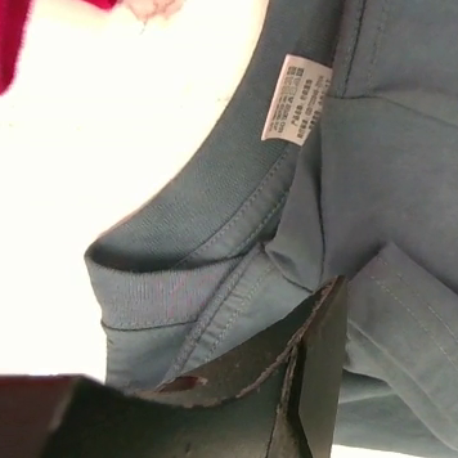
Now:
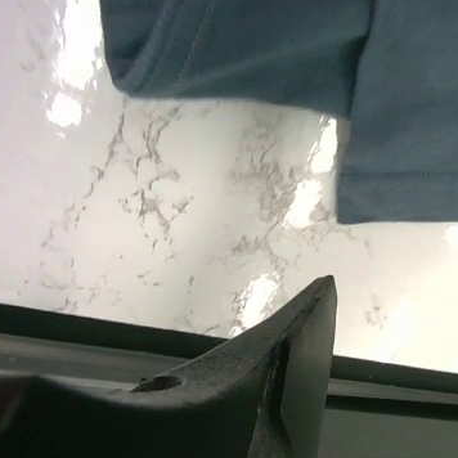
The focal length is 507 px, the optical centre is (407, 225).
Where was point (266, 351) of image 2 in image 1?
on the gripper
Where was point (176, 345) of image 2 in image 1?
out of view
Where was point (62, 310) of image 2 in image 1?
out of view
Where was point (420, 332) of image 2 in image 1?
out of view
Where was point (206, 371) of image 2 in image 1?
on the gripper
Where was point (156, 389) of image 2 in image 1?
on the gripper
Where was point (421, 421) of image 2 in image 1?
out of view
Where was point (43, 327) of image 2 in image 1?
out of view
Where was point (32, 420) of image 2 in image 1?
on the gripper
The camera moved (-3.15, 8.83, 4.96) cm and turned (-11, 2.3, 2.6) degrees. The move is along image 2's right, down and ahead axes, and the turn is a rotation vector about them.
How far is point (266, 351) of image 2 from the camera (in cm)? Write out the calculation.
Same point in image 1: it moves with the camera, so can't triangulate
Depth by eye ≈ 8.9 cm
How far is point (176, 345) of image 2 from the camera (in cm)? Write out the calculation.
Same point in image 1: out of view, so can't triangulate
Depth by eye ≈ 21.4 cm
